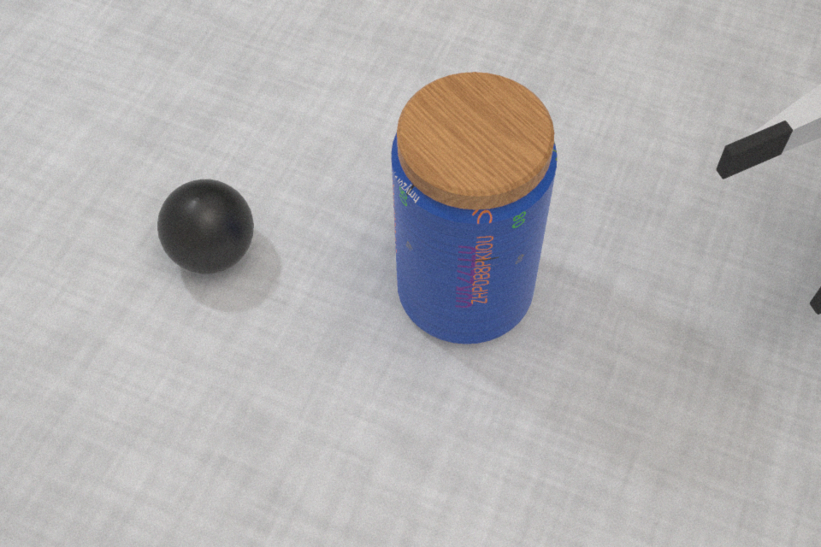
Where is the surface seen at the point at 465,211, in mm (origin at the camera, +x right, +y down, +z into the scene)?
(26, -29, 492)

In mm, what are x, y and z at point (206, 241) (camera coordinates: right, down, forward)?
(-117, -18, 594)

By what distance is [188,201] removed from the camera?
0.595 meters

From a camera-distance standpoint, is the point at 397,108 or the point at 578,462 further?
the point at 397,108

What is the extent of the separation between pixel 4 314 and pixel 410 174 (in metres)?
0.286

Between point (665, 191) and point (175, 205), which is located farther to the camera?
point (665, 191)

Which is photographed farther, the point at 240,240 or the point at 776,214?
the point at 776,214

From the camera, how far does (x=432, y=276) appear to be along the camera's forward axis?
547 mm

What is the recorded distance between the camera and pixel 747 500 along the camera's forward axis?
55.9cm

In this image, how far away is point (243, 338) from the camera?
0.613 meters

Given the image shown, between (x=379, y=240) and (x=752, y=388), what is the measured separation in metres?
0.238

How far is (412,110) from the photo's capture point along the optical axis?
503 mm

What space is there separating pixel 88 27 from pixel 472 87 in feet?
1.181

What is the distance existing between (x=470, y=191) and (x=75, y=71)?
0.371 metres

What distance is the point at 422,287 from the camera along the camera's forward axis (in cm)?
56.4

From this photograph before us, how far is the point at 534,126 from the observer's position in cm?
49.7

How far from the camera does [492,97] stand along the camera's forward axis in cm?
50.7

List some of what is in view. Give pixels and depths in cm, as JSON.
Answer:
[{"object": "jar", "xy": [470, 203], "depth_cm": 48.5}]
